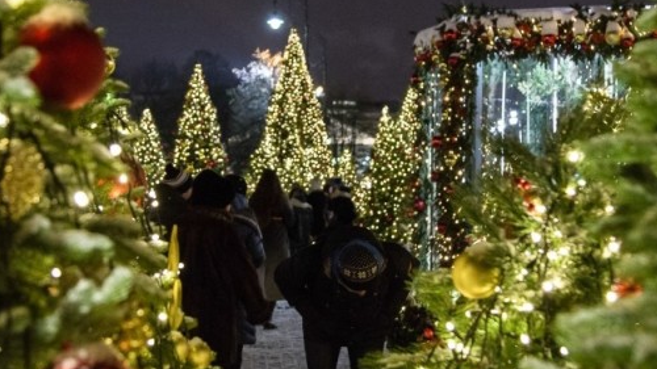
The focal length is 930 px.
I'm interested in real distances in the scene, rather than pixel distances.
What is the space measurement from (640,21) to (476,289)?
168cm

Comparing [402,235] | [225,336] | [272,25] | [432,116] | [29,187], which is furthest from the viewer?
[272,25]

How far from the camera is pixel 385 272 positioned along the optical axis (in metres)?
6.86

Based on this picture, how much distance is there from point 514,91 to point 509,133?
782 centimetres

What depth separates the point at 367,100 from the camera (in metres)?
44.6

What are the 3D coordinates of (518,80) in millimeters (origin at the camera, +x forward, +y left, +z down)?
(10983, -2243, -1228)

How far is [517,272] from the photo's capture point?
359cm

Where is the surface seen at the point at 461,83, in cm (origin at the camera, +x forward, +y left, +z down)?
(1089, -156, -119)

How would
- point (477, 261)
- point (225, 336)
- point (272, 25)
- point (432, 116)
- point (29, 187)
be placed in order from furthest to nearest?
point (272, 25) > point (432, 116) > point (225, 336) > point (477, 261) > point (29, 187)

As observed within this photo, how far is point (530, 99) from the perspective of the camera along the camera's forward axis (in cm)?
1100

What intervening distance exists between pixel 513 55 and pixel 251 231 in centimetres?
356

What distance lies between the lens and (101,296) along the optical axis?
1998mm

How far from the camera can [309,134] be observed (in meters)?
22.6

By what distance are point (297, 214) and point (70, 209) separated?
1305cm

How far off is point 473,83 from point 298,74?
40.5 ft

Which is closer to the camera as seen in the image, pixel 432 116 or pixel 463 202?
pixel 463 202

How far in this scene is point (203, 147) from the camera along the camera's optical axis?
70.8 feet

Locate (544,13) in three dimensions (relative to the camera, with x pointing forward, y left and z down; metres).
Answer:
(10.26, -2.39, -1.89)

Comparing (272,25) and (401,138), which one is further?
(272,25)

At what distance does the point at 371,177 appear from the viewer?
17.3 meters

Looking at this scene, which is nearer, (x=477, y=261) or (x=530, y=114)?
(x=477, y=261)

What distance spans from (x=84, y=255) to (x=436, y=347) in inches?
89.2

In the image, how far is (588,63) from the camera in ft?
33.8
